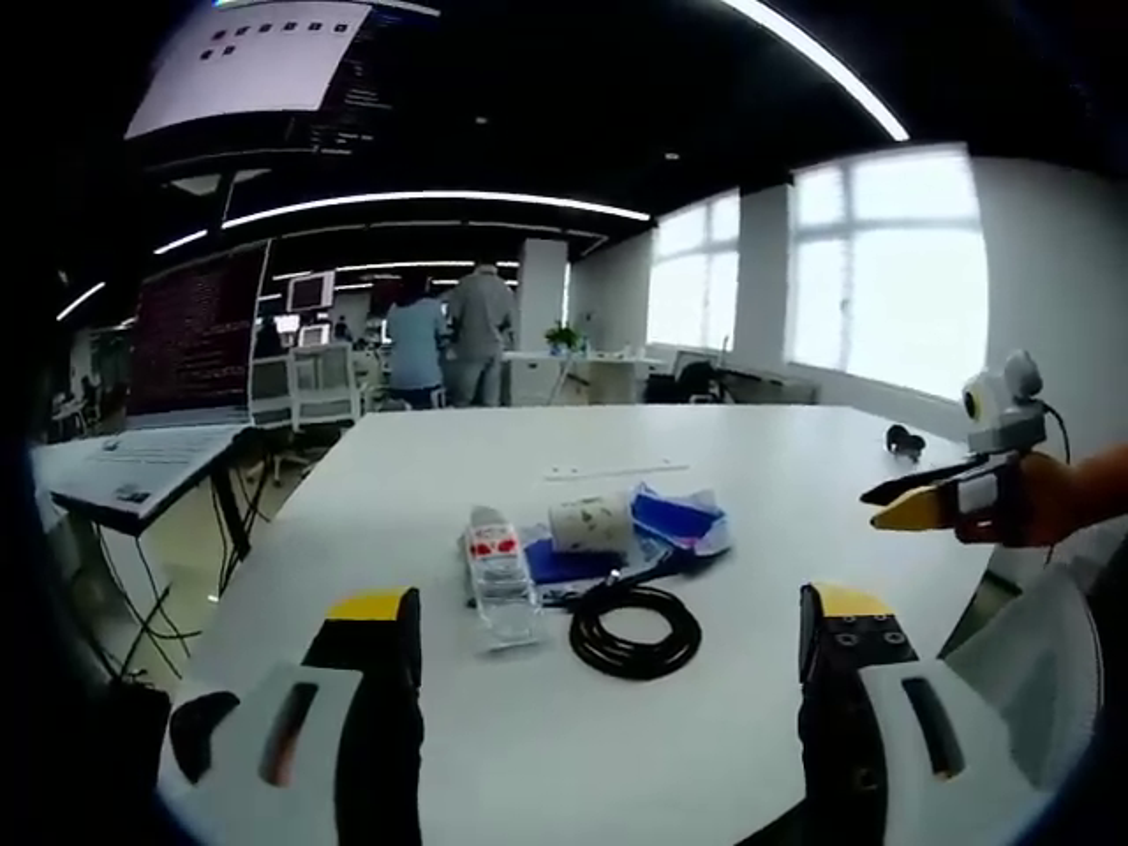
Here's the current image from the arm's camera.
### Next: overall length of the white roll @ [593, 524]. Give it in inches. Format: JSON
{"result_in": 3.2}

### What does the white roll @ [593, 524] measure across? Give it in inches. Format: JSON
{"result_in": 2.2}

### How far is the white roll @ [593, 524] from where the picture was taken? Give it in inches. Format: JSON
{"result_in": 14.8}

